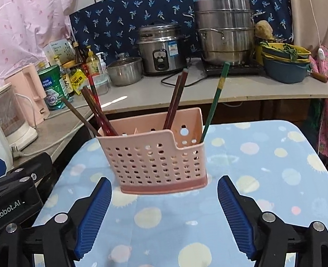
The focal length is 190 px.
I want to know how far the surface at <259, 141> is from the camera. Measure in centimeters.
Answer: 43.6 cm
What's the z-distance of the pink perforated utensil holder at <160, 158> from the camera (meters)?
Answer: 0.321 m
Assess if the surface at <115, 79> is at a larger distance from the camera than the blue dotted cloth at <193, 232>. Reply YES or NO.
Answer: YES
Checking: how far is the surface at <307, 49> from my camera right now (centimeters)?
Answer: 79.7 cm
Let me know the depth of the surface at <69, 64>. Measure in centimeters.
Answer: 99.4 cm
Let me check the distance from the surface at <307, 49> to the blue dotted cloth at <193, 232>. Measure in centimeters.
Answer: 118.2 cm
